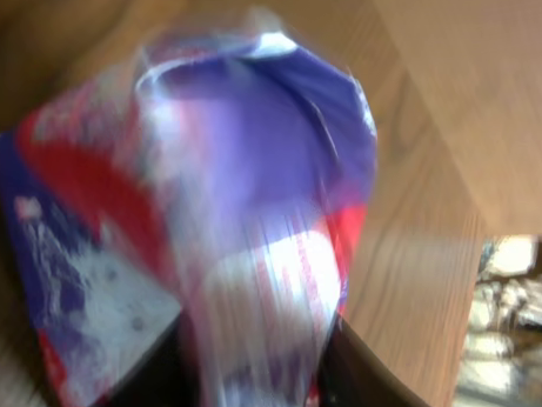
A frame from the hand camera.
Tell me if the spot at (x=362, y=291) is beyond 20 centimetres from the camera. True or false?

true

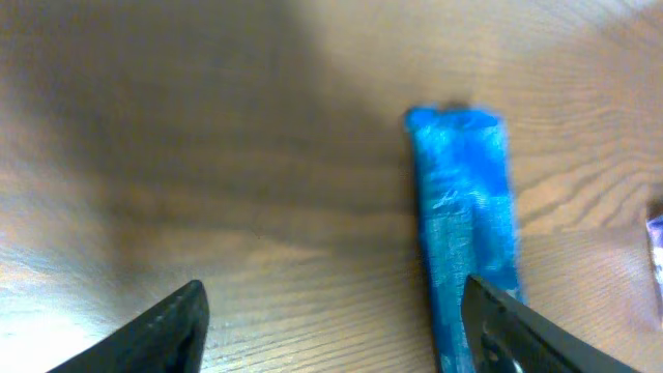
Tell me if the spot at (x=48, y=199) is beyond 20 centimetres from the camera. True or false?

false

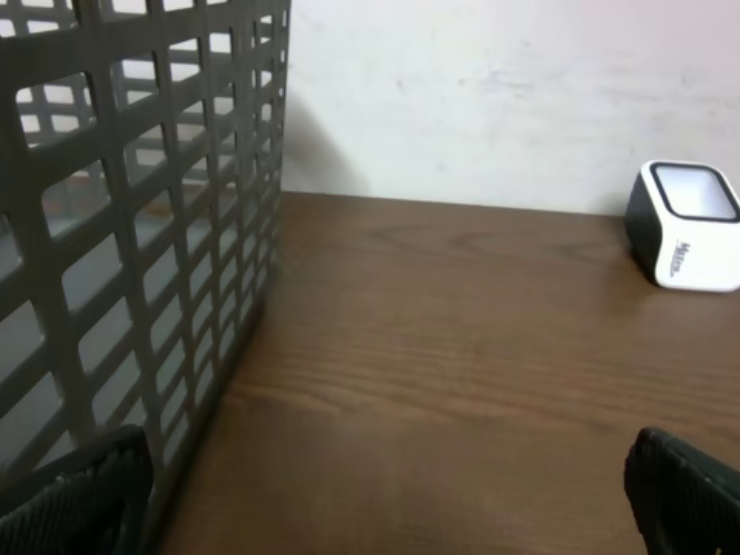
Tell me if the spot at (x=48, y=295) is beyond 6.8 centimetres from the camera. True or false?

true

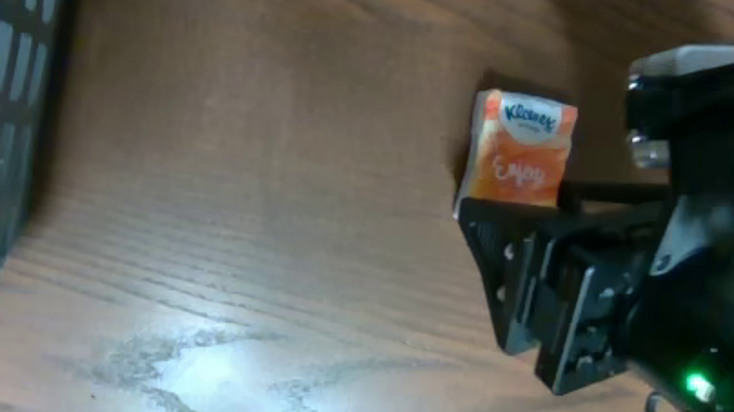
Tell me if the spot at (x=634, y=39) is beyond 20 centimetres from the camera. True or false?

true

